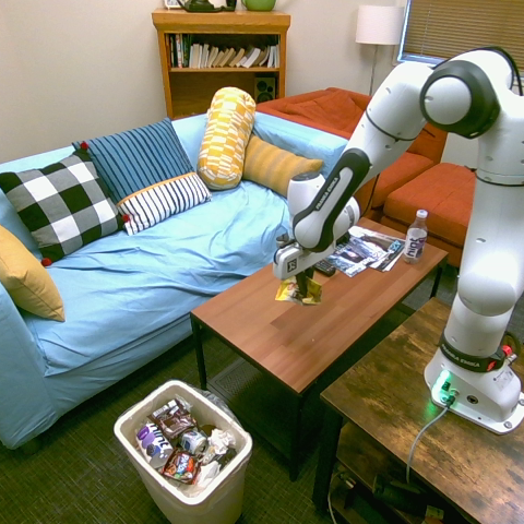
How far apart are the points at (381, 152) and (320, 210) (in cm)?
16.4
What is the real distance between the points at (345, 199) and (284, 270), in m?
0.284
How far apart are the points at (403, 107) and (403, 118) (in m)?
0.019
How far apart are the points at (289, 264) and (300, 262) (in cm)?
3.7
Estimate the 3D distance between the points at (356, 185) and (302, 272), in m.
0.361
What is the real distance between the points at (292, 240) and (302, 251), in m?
0.042
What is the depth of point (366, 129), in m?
0.807
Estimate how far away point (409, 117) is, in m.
0.760
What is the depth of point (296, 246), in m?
1.069
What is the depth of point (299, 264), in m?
1.099
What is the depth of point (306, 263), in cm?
111.6
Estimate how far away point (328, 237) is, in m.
0.904
